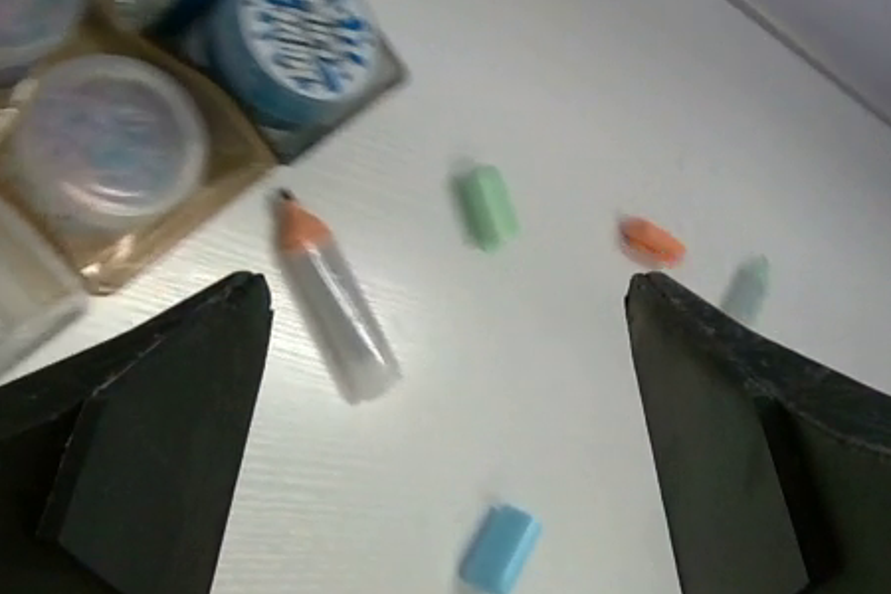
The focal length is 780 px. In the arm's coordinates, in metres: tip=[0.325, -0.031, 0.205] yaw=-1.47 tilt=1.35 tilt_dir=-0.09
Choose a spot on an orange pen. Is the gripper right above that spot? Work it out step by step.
Orange pen: pixel (355, 343)
Where the gripper would land: (130, 401)
Gap right in the image: about 0.090 m
Gap up in the image: about 0.032 m
Image right, in the arm's axes = (cos(yaw), sin(yaw)) = (cos(-1.47), sin(-1.47)) = (0.101, -0.995)
Image up, in the arm's axes = (-sin(yaw), cos(yaw)) = (0.995, 0.101)
Move = gap right * image right + gap up * image up = 0.090 * (0.101, -0.995) + 0.032 * (0.995, 0.101) = (0.041, -0.086) m
Target = tip + move = (0.325, -0.031) + (0.041, -0.086) = (0.366, -0.117) m
Distance to move = sqrt(0.041^2 + (-0.086)^2) = 0.095 m
Lined up (within 0.02 m)? 0.095 >= 0.02, so no
